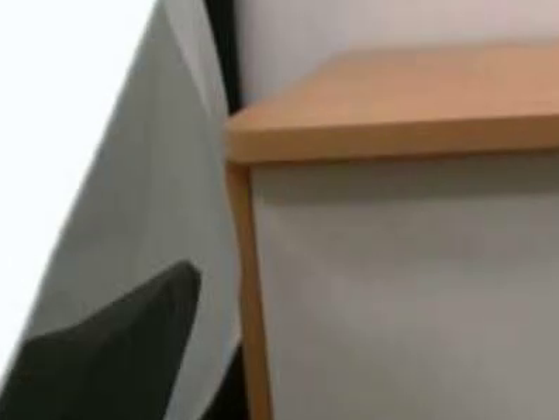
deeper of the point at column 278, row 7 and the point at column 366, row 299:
the point at column 278, row 7
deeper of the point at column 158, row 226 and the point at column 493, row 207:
the point at column 158, row 226
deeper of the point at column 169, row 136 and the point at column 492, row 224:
the point at column 169, row 136
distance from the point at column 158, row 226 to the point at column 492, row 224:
184 millimetres
